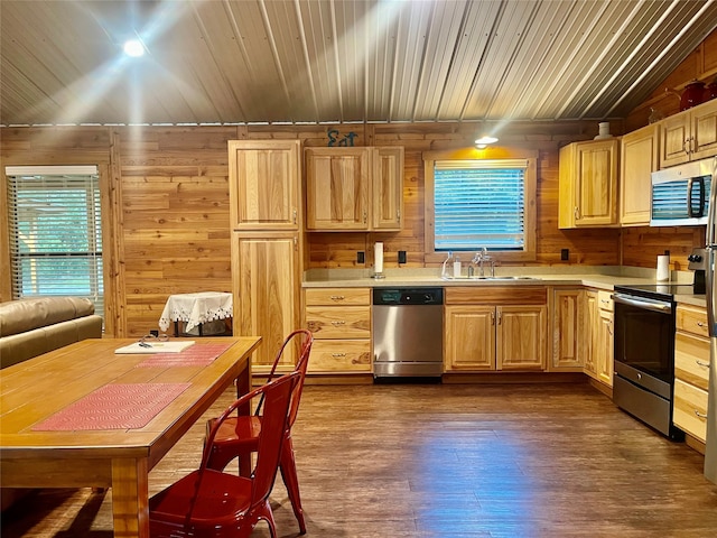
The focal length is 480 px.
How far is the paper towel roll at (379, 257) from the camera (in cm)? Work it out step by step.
Edge pixels: (379, 241), (378, 274)
Real size ≈ 31.1 cm
Apparent size = √((379 − 378)² + (274 − 241)²) = 33 px
Depth = focal length × real size ÷ apparent size = 480 × 31.1 ÷ 33 = 452.4 cm
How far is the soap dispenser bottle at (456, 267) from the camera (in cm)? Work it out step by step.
Edge pixels: (456, 256), (456, 278)
Real size ≈ 20.4 cm
Apparent size = 278 − 256 = 22 px
Depth = focal length × real size ÷ apparent size = 480 × 20.4 ÷ 22 = 445.1 cm
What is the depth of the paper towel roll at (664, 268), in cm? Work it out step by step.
Edge pixels: (663, 254), (663, 282)
Real size ≈ 22.0 cm
Apparent size = 282 − 254 = 28 px
Depth = focal length × real size ÷ apparent size = 480 × 22.0 ÷ 28 = 377.1 cm
